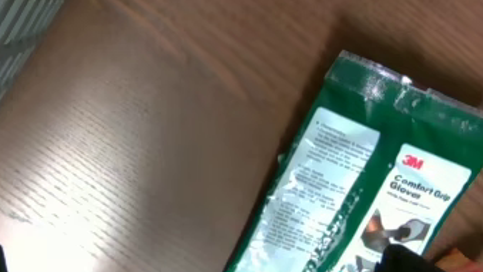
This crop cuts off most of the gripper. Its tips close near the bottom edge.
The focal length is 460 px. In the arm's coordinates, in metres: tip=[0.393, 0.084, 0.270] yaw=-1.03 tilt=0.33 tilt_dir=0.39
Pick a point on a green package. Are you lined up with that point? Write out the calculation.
Green package: pixel (393, 145)
Going straight down, the gripper lands at: (169, 101)
Error right in the picture: about 0.165 m
Error up in the picture: about -0.028 m
Picture right, in the arm's axes = (cos(yaw), sin(yaw)) = (cos(-1.03), sin(-1.03)) = (0.515, -0.857)
Picture up, in the arm's axes = (-sin(yaw), cos(yaw)) = (0.857, 0.515)
Move = error right * picture right + error up * picture up = 0.165 * (0.515, -0.857) + (-0.028) * (0.857, 0.515) = (0.061, -0.156) m
New position = tip + move = (0.393, 0.084) + (0.061, -0.156) = (0.454, -0.072) m
Length of the move = sqrt(0.061^2 + (-0.156)^2) = 0.168 m
Lined up (within 0.02 m)? 0.168 >= 0.02, so no
